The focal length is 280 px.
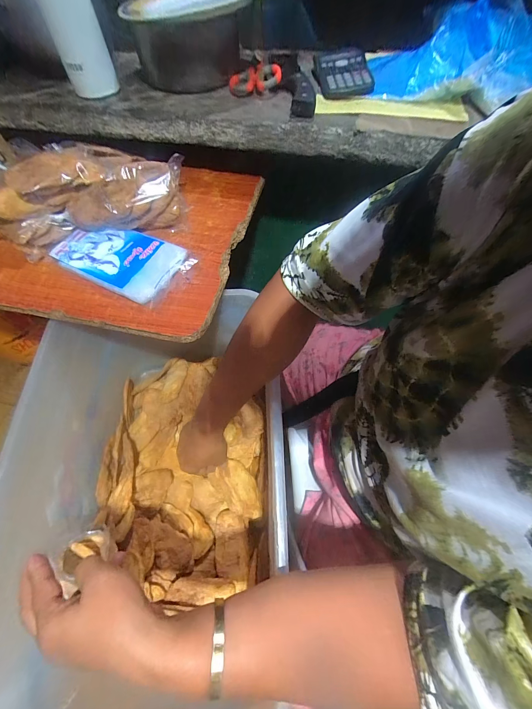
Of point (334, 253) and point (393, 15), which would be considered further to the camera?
point (393, 15)

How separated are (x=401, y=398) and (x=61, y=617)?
332 mm

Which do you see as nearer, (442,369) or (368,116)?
(442,369)

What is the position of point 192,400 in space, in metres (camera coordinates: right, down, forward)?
(-0.130, 0.081, 0.498)

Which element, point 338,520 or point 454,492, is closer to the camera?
point 454,492

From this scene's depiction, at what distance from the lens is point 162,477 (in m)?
0.474

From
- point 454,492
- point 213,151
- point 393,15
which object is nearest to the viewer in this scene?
point 454,492

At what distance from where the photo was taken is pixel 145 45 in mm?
460

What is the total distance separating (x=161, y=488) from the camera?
1.520 ft

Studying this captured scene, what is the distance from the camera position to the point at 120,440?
0.505m

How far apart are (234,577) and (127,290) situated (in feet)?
1.437

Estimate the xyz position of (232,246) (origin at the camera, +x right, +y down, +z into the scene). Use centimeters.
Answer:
(-5.3, -17.1, 44.4)

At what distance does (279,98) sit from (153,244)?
0.982ft

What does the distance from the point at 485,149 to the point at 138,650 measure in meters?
0.405

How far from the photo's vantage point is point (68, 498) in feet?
1.391

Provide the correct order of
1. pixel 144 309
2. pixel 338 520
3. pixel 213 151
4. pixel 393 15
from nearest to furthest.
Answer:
pixel 144 309, pixel 338 520, pixel 213 151, pixel 393 15

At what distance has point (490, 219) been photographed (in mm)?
175

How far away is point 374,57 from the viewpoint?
457 mm

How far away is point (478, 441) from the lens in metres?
0.204

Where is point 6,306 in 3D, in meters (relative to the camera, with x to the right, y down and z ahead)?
(-0.357, -0.067, 0.387)

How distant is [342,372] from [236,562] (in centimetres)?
34.0

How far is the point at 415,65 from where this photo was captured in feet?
1.318

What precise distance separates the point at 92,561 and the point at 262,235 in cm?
67.4
